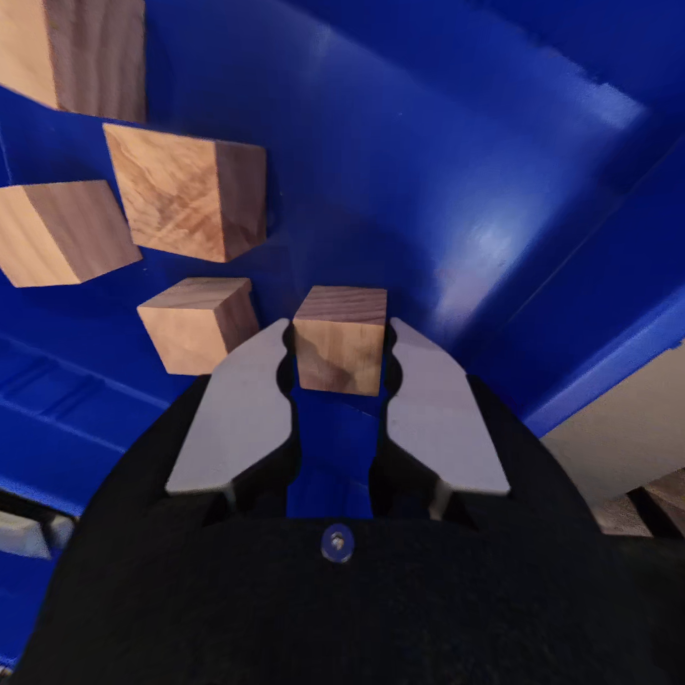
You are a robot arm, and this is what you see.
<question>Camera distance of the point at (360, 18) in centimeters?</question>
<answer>9.8 centimetres</answer>
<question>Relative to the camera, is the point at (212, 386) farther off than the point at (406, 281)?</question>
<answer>no</answer>
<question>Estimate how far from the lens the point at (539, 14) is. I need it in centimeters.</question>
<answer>8.3 centimetres</answer>
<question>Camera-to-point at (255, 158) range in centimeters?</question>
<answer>11.4 centimetres</answer>
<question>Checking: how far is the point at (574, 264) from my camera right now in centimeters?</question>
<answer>12.1 centimetres</answer>
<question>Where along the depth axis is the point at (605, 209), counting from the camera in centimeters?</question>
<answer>11.4 centimetres</answer>
